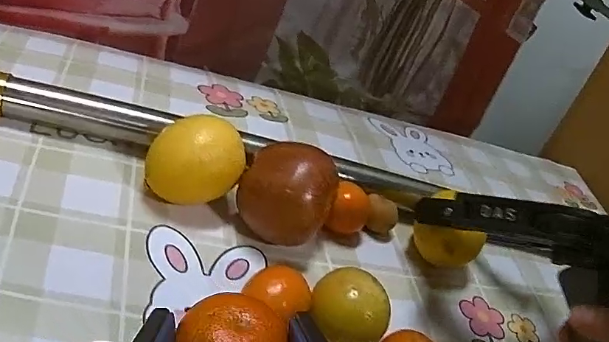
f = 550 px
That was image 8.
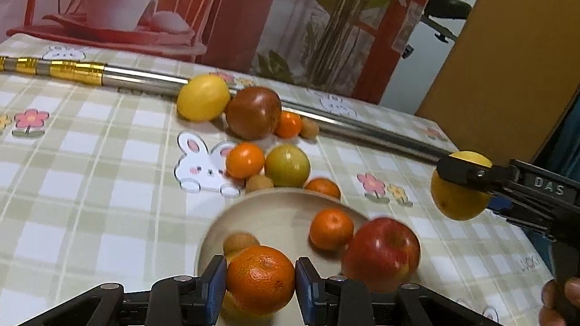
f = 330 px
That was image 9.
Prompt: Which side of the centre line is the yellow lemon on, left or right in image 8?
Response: Left

